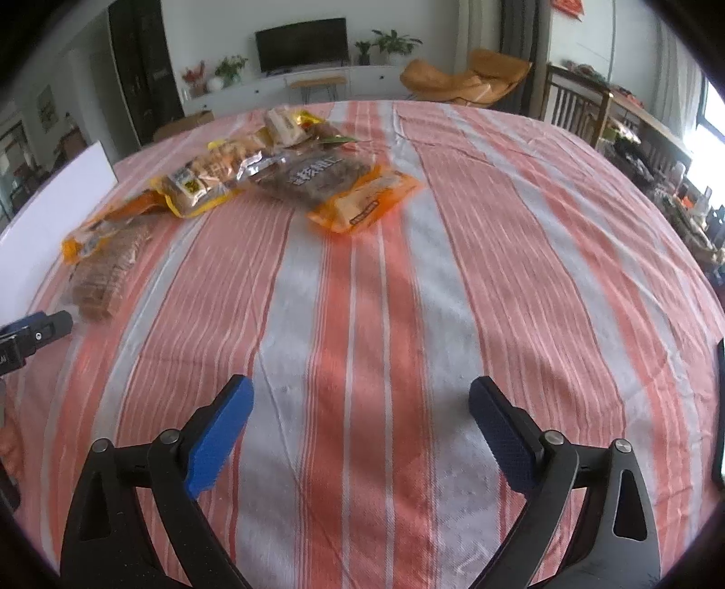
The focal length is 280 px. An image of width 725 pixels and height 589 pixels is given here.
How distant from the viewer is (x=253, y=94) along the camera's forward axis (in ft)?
7.014

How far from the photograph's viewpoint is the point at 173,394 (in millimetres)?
124

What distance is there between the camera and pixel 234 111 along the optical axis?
2257 millimetres

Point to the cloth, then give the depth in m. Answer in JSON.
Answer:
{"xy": [520, 271], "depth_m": 0.166}

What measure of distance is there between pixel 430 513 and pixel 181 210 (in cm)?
28.3

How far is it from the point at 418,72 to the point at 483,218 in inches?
80.44

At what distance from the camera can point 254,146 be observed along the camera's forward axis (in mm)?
256

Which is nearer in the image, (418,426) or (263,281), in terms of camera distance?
(418,426)

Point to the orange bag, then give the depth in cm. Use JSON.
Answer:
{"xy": [362, 199], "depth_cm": 20.6}

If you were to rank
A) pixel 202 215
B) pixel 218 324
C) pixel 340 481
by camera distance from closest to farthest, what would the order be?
pixel 340 481 → pixel 218 324 → pixel 202 215

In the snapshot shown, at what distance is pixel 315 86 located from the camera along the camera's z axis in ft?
6.888

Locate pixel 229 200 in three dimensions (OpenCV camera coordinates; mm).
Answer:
(-127, -99, 238)

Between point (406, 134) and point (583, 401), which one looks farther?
point (406, 134)

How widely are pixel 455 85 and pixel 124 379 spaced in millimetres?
1989

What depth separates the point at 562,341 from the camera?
5.22 inches

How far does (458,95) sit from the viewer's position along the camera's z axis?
129.1cm

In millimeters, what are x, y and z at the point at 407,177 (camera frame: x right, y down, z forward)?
(43, -112, 232)

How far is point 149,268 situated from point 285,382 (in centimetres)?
17.0

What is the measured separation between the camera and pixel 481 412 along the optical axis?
9.9cm
